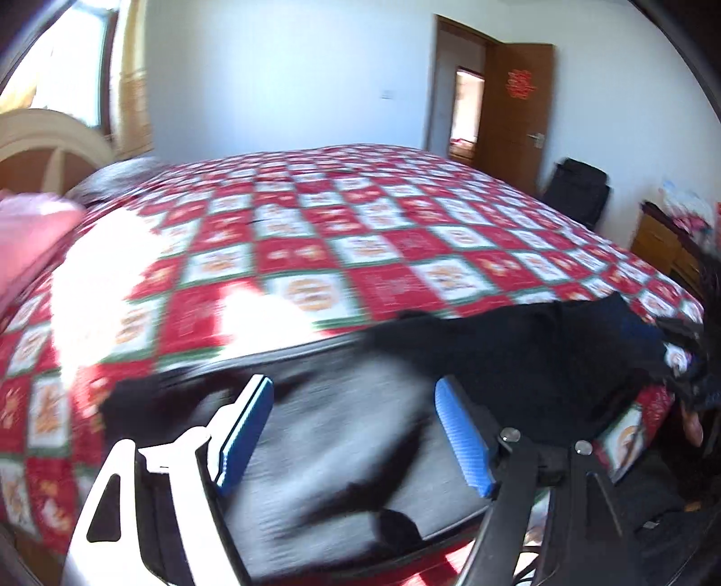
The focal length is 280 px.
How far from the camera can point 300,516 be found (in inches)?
4.33

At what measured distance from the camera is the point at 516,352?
0.208 m

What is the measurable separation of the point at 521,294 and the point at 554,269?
14.6 centimetres

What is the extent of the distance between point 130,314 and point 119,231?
0.348 metres

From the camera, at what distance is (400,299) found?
0.910ft

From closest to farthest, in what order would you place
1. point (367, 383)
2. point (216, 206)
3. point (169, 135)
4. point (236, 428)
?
point (236, 428), point (367, 383), point (216, 206), point (169, 135)

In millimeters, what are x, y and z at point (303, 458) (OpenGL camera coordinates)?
(-28, -88, -143)

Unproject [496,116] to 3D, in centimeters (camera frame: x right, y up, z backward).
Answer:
(152.4, 202.1, -209.0)

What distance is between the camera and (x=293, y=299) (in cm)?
25.9

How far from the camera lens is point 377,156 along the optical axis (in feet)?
3.532

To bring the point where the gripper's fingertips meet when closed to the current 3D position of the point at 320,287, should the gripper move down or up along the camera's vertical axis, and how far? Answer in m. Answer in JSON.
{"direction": "up", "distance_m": 0.056}

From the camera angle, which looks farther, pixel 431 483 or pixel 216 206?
pixel 216 206

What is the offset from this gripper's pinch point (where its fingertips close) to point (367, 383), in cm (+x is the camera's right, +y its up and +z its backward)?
(1.0, -1.6, -4.9)

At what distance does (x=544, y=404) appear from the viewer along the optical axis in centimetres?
17.6

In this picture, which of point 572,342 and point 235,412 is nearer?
point 235,412

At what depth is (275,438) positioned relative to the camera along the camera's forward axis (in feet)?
0.500

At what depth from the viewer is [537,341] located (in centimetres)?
21.8

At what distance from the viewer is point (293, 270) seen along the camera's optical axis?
0.300 meters

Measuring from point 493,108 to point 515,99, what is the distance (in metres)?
0.328

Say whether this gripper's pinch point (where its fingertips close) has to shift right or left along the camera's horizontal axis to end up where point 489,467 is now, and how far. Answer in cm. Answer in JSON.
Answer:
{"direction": "right", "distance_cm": 3.9}

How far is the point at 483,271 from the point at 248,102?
226.0 cm

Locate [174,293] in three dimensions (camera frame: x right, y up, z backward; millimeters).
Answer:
(-192, 15, -254)

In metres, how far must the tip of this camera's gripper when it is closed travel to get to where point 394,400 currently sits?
0.056

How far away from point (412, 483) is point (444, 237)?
0.358 m

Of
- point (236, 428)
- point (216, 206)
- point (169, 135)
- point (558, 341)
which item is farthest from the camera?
point (169, 135)

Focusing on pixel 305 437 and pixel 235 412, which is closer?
pixel 235 412

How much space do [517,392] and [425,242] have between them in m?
0.267
